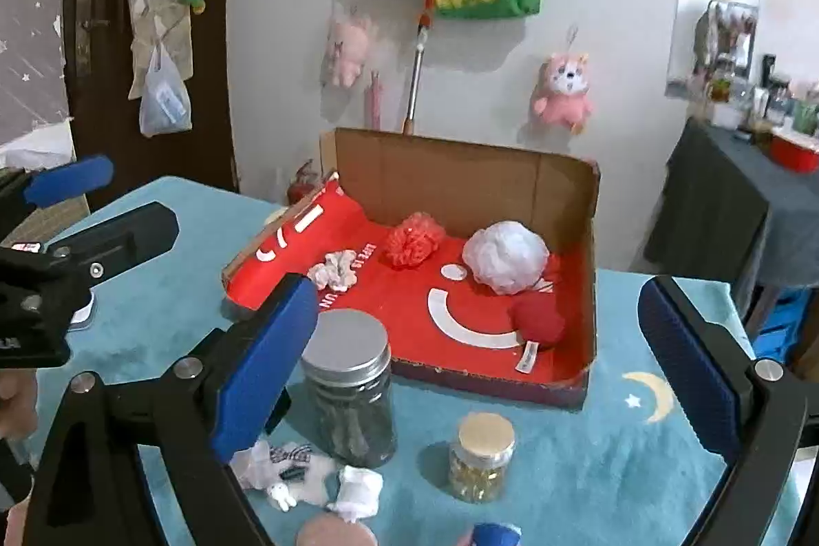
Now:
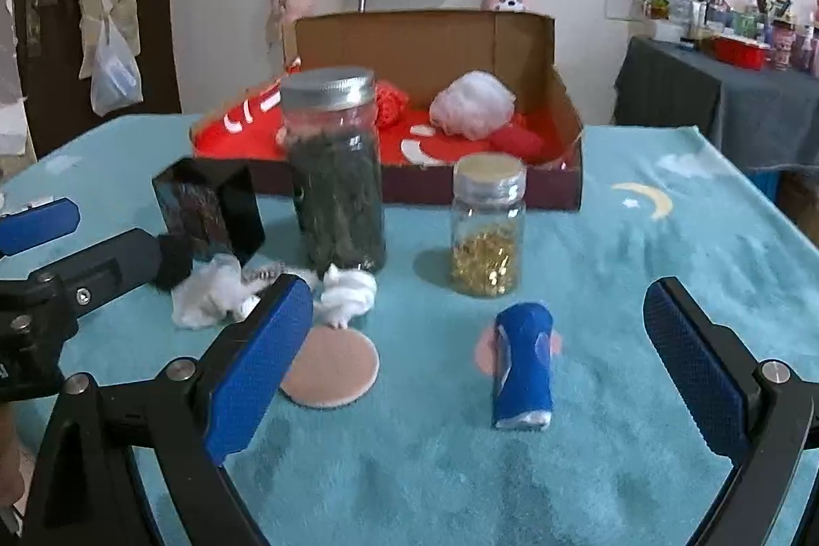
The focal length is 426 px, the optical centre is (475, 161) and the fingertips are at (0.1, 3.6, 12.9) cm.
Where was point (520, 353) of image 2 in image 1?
out of view
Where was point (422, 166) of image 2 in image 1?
[437, 369]
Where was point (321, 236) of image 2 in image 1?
[337, 426]
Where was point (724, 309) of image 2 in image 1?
[672, 537]
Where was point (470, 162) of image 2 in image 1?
[469, 426]
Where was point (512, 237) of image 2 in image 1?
[501, 469]
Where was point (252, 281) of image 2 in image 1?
[279, 461]
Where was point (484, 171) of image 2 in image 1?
[481, 442]
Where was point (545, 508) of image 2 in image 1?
out of view
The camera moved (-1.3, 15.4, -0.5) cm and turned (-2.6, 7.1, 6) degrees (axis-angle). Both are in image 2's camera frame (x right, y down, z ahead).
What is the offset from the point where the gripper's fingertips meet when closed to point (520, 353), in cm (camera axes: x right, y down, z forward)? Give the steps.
Same point in image 1: out of view, so can't triangulate
Estimated depth ≈ 18.7 cm
Right of the camera ≈ 2.1 cm
Down from the camera ≈ 9.1 cm
From the fingertips = (right, down, depth) - fingertips = (2.1, 9.1, 18.7) - (0.1, 3.6, 12.9) = (2.0, 5.5, 5.8) cm
Is that point where the fingertips would close? no
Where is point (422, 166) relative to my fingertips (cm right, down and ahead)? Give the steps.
Same point in image 1: (437, 369)
Lens distortion: too large to triangulate
Estimated depth ≈ 32.4 cm
Right of the camera = (x - centre x) × depth / focal length = (422 - 475) × 32.4 / 426 = -4.0 cm
Down from the camera = (y - centre y) × depth / focal length = (166 - 161) × 32.4 / 426 = 0.4 cm
From the fingertips = (right, down, depth) - fingertips = (-4.0, 0.4, 32.4) - (0.1, 3.6, 12.9) = (-4.1, -3.2, 19.5) cm
Is that point where the fingertips would close? no
